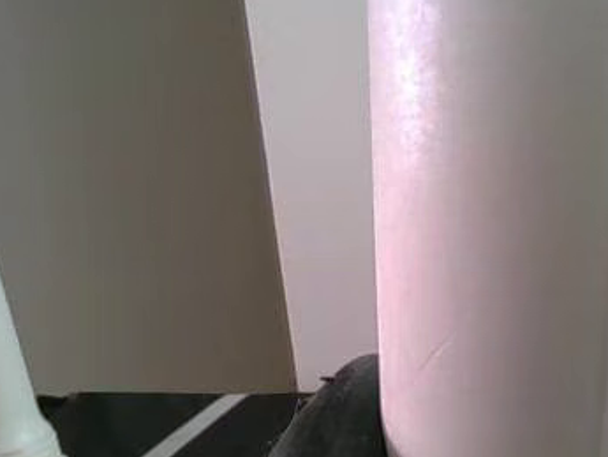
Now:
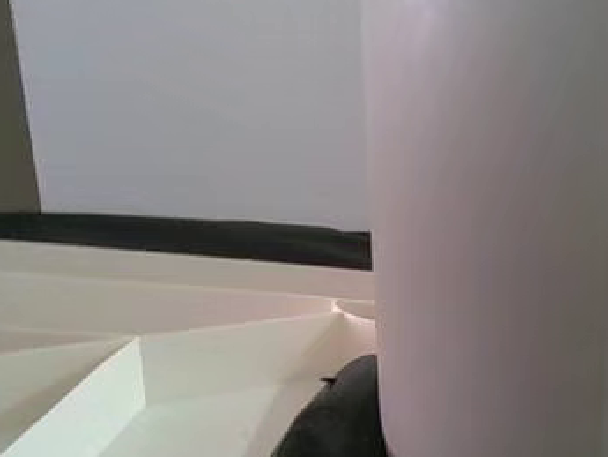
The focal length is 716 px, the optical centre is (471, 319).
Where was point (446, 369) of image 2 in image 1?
moved
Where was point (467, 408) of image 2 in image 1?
moved
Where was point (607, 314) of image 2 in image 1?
moved
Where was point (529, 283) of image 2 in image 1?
moved
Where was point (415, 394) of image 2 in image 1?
moved
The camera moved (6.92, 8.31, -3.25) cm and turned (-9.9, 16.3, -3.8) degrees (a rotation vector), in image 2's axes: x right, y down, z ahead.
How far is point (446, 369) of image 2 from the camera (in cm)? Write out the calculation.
In image 1: it moved, so can't triangulate
Depth ≈ 6.1 cm
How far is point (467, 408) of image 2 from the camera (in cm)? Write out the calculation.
In image 1: it moved, so can't triangulate
Depth ≈ 6.1 cm
